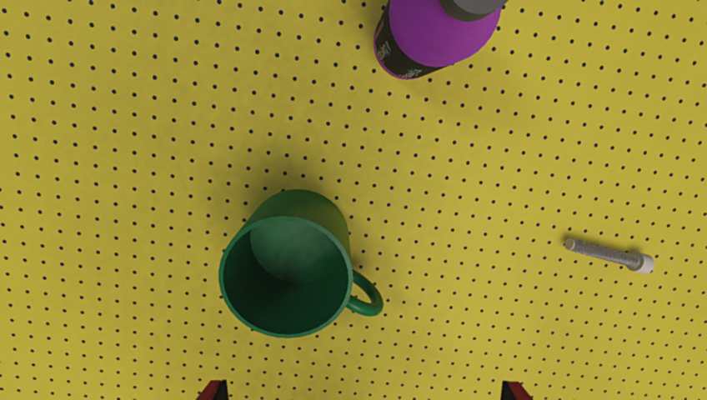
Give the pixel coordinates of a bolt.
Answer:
(613,255)

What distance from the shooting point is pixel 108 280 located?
1.038 ft

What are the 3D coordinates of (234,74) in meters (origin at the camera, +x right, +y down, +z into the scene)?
(-0.094, -0.099, 0.278)

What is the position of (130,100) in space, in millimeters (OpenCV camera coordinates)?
(-177, -79, 280)

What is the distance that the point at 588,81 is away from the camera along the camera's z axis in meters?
0.292

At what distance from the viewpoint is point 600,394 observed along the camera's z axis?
37.2 centimetres

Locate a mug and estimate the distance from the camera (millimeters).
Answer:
[293, 267], 317 millimeters

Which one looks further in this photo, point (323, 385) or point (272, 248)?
point (323, 385)

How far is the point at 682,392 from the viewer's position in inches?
14.82

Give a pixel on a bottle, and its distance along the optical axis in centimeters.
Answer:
(432,34), 16.8 centimeters

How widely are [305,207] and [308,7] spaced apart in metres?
0.153

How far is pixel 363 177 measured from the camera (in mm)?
303

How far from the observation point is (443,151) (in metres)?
0.301

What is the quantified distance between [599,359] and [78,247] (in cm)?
51.0

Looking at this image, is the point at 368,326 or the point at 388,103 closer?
the point at 388,103

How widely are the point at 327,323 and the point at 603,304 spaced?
0.924 ft

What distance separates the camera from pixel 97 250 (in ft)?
1.014

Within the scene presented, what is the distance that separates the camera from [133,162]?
11.49 inches

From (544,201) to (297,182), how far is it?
0.722 ft
